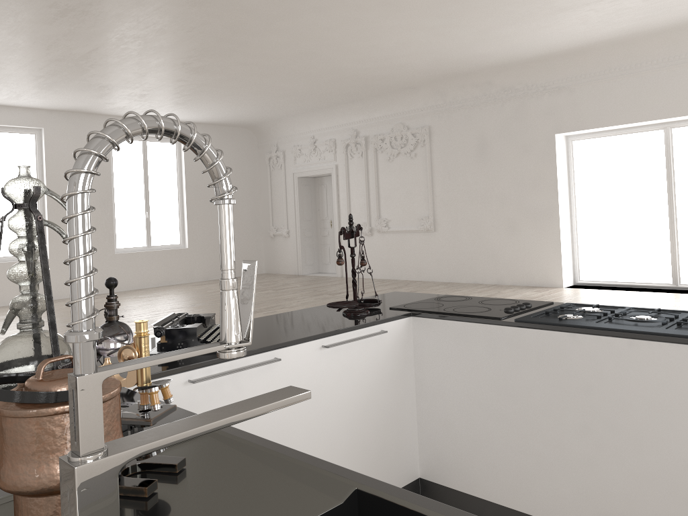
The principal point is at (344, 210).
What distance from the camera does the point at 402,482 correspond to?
2.73 metres

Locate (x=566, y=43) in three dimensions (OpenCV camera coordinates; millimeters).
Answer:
(3353, -2516, 8941)

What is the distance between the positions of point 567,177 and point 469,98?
232 cm

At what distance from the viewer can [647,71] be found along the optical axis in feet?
29.5

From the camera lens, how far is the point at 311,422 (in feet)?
7.72

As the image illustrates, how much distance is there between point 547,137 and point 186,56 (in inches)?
237

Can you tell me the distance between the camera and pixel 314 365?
7.80 feet

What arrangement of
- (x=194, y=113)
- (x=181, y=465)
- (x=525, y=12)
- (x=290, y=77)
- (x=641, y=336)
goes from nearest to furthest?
1. (x=181, y=465)
2. (x=641, y=336)
3. (x=525, y=12)
4. (x=290, y=77)
5. (x=194, y=113)

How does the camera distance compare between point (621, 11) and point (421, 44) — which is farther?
point (421, 44)

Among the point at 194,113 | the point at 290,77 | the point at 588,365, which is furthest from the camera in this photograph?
the point at 194,113

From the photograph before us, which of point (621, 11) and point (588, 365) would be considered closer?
point (588, 365)

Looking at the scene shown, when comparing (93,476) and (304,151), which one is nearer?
(93,476)

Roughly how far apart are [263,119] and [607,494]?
12.9 meters

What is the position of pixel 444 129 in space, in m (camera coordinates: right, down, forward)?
(1.96, -1.58, 11.60)

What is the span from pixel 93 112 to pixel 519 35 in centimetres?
873

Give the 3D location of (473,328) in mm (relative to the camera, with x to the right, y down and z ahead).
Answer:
(565, 517, 2592)

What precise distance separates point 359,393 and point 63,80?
8.99 metres

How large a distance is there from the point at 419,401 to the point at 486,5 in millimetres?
5628

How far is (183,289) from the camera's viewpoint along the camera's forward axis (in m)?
12.7

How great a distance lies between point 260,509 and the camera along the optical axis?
973 millimetres

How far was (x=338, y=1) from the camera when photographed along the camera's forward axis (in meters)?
6.77

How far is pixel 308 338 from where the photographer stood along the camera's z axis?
236 centimetres

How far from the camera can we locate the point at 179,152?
14203 millimetres
